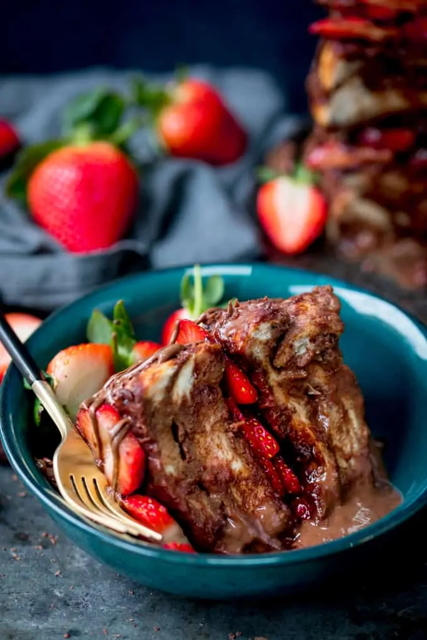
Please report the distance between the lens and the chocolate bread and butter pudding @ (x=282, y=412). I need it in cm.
Depth: 36.6 cm.
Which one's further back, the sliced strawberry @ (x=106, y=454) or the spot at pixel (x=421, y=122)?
My answer is the spot at pixel (x=421, y=122).
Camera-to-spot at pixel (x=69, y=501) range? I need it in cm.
Somewhere near 34.3 cm.
